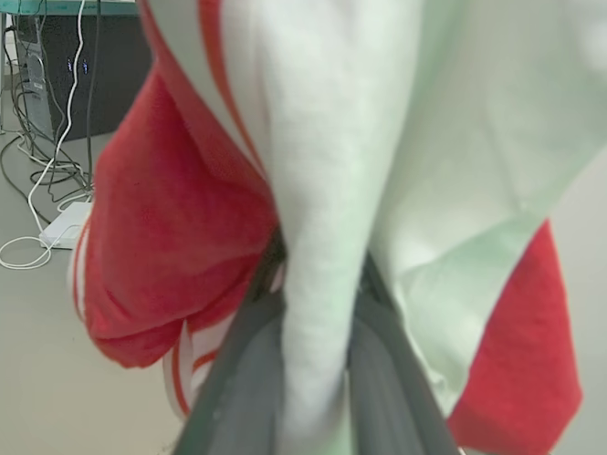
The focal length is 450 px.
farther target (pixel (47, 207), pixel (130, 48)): pixel (130, 48)
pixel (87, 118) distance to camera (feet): 6
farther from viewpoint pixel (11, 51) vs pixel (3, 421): pixel (11, 51)
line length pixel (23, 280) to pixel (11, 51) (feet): 3
